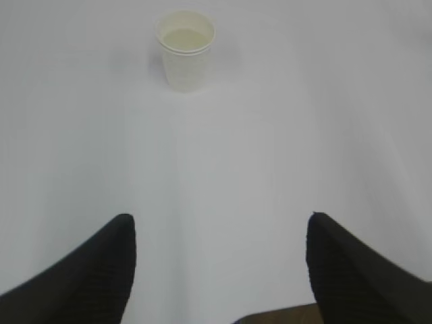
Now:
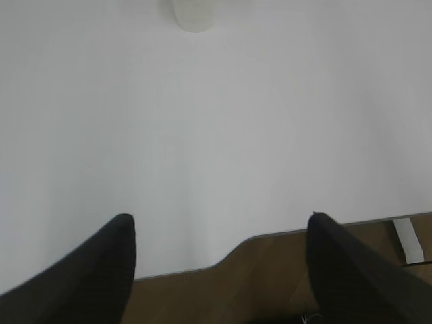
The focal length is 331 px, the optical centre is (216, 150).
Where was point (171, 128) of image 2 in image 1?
[158, 196]
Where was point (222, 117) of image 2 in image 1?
[210, 182]
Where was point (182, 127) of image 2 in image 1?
[169, 194]
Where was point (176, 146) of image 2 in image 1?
[162, 216]
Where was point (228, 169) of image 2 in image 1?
[216, 240]
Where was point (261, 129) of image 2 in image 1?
[250, 196]
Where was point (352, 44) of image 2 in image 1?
[339, 103]
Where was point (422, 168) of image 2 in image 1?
[415, 235]
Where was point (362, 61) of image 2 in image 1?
[350, 120]
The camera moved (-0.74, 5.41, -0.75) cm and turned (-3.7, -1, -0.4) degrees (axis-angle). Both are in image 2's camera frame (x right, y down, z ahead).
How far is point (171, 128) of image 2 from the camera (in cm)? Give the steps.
Same point in image 1: (158, 196)
Lens distortion: small
With the camera's turn undone = (158, 196) rotated by (3.7, 1, 0.4) degrees = (164, 174)
Shift in y = 174 - 128 = 46 px
Pixels from centre = 174 - 150 = 24 px
Depth = (focal length · move down - pixels from centre · move ahead) / shift = (331 · 5.41 - 24 · (-0.75)) / 46 = (1790.71 - (-18)) / 46 = 1808.71 / 46 = 39.3 cm
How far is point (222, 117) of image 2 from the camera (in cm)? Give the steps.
Same point in image 1: (210, 182)
Lens distortion: small
With the camera's turn undone = (210, 182) rotated by (3.7, 1, 0.4) degrees = (216, 161)
Shift in y = 161 - 117 = 44 px
Pixels from centre = 161 - 150 = 11 px
Depth = (focal length · move down - pixels from centre · move ahead) / shift = (331 · 5.41 - 11 · (-0.75)) / 44 = (1790.71 - (-8.25)) / 44 = 1798.96 / 44 = 40.9 cm
